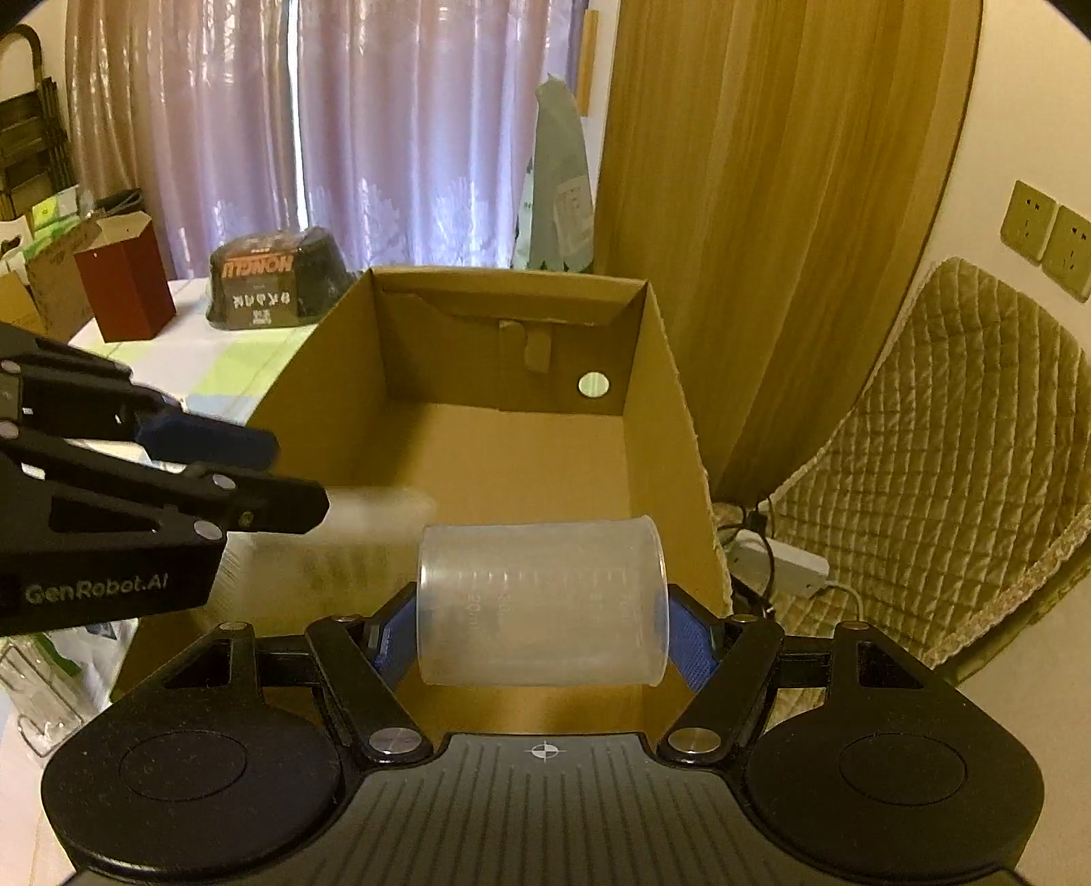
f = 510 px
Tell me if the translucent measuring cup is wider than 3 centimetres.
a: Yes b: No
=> a
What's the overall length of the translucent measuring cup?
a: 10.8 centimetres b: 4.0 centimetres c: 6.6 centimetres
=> c
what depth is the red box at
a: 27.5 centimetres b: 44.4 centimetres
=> b
